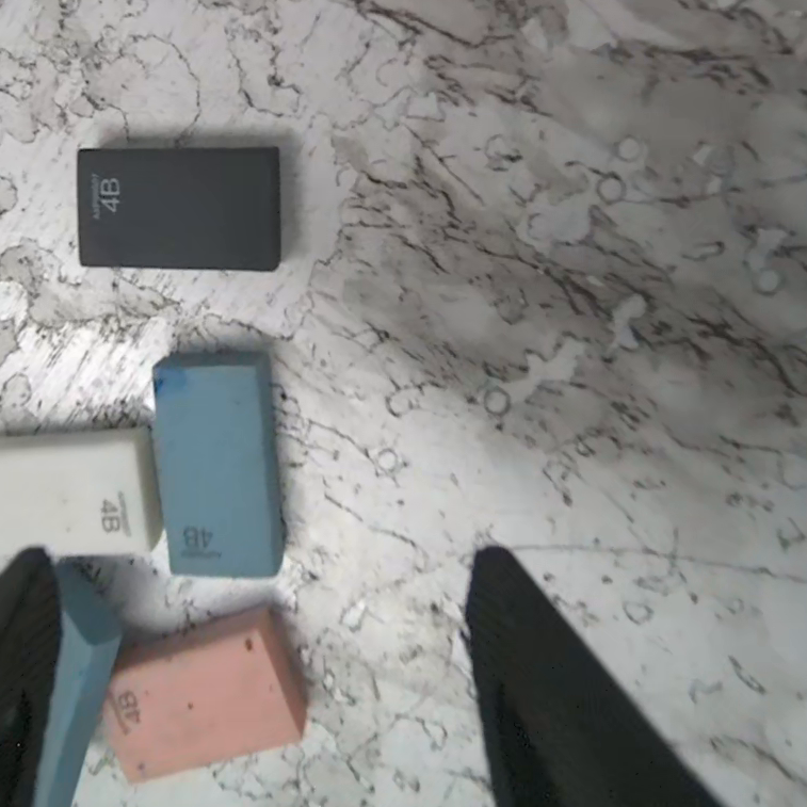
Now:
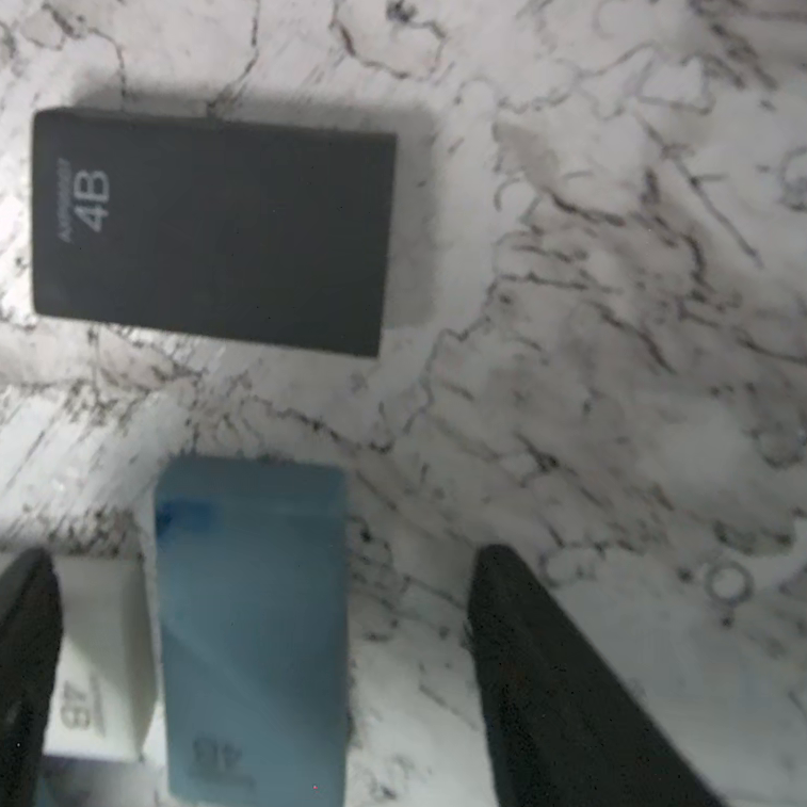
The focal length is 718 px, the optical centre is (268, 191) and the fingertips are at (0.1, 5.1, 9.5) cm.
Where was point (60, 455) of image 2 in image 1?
[98, 365]
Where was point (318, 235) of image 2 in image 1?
[235, 204]
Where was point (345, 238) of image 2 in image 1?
[250, 204]
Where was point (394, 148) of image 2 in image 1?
[278, 155]
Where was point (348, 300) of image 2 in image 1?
[254, 239]
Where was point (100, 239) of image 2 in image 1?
[116, 216]
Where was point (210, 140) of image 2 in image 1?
[174, 156]
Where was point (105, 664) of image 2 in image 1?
[128, 491]
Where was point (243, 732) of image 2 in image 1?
[212, 523]
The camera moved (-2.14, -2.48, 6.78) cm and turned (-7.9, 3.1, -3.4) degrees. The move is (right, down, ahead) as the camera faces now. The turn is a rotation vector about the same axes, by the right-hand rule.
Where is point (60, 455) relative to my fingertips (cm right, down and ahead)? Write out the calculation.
In image 1: (98, 365)
Lens distortion: small
Without the rotation = (98, 365) rotated by (7.9, -3.1, 3.4) degrees = (54, 253)
Disparity in y = 253 - 455 = -202 px
Pixels from centre = 253 - 191 = 62 px
Depth = (focal length × move down - pixels from centre × move ahead) / disparity = (718 × (-2.48) - 62 × 6.78) / (-202) = (-1780.64 - 420.36) / (-202) = -2201 / (-202) = 10.9 cm
Right of the camera ≈ -3.2 cm
Down from the camera ≈ 3.7 cm
Offset = (right, down, depth) - fingertips = (-3.2, 3.7, 10.9) - (0.1, 5.1, 9.5) = (-3.3, -1.4, 1.4) cm
Would closing now pinch that exact spot? no
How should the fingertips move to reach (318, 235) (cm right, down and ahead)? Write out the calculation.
In image 1: (235, 204)
Lens distortion: small
Without the rotation = (235, 204) rotated by (7.9, -3.1, 3.4) degrees = (198, 101)
Disparity in y = 101 - 235 = -134 px
Pixels from centre = 101 - 191 = -90 px
Depth = (focal length × move down - pixels from centre × move ahead) / disparity = (718 × (-2.48) - (-90) × 6.78) / (-134) = (-1780.64 - (-610.2)) / (-134) = -1170.44 / (-134) = 8.7 cm
Right of the camera = (x - centre x) × depth / focal length = (318 - 268) × 8.7 / 718 = 0.6 cm
Down from the camera = (y - centre y) × depth / focal length = (235 - 191) × 8.7 / 718 = 0.5 cm
Offset = (right, down, depth) - fingertips = (0.6, 0.5, 8.7) - (0.1, 5.1, 9.5) = (0.5, -4.6, -0.8) cm
Would closing now pinch that exact spot? no
